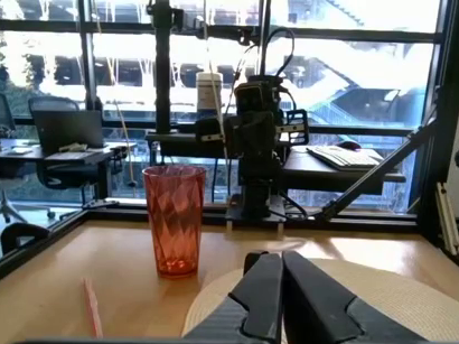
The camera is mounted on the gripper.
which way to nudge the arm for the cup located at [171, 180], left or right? left
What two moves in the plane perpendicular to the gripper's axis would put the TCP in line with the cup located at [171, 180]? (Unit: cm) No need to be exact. left 11 cm; down 8 cm
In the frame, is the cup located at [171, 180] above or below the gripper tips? above
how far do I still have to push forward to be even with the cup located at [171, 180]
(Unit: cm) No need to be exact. around 38 cm
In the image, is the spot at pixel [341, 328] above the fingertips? no
